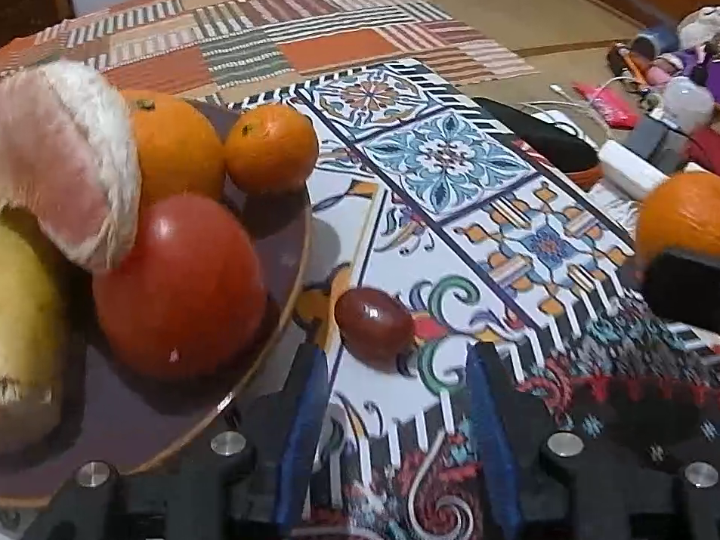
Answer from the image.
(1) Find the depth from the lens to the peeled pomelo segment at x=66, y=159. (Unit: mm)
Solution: 87 millimetres
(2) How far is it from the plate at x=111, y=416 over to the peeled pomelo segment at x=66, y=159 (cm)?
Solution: 8 centimetres
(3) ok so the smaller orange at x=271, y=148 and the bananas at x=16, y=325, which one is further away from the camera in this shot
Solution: the smaller orange
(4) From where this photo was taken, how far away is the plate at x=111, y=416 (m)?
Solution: 0.11 metres
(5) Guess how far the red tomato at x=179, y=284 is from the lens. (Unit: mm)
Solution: 96 millimetres
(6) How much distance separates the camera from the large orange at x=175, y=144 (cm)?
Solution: 13 centimetres
